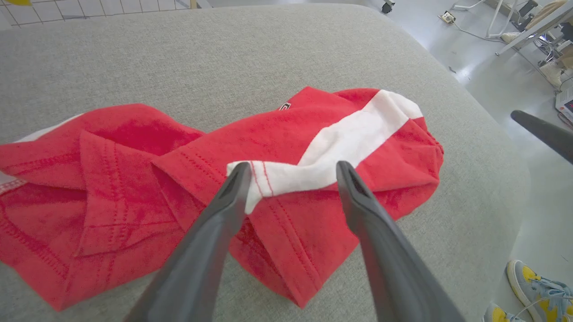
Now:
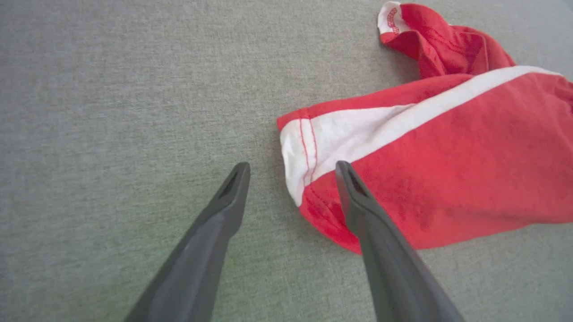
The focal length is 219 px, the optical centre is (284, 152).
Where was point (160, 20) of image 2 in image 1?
out of view
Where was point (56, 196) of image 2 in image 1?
out of view
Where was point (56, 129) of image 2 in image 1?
out of view
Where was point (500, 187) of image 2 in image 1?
[321, 253]
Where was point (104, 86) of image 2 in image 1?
out of view
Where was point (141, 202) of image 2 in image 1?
out of view
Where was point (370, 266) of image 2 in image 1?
on the gripper
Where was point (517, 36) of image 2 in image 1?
[346, 71]
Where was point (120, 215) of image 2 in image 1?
out of view
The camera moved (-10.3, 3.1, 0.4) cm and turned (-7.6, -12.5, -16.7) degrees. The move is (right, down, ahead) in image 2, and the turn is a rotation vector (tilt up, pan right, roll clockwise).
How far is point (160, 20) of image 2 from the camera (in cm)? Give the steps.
In image 1: out of view, so can't triangulate
Depth ≈ 13.7 cm
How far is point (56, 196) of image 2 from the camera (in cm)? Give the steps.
In image 1: out of view, so can't triangulate
Depth ≈ 10.1 cm
